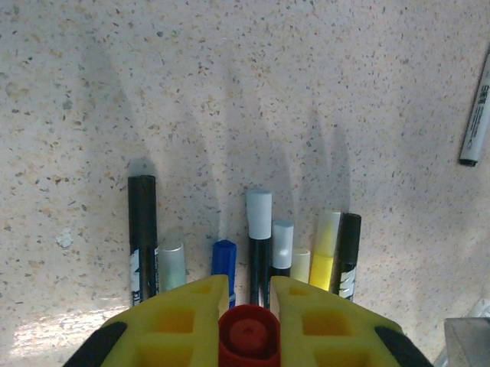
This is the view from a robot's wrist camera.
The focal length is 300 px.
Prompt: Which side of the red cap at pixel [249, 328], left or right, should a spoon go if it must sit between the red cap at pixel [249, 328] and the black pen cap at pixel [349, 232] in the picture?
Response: right

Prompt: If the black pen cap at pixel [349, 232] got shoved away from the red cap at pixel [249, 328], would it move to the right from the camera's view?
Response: yes

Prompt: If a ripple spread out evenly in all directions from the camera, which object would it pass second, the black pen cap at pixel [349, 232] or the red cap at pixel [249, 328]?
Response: the black pen cap

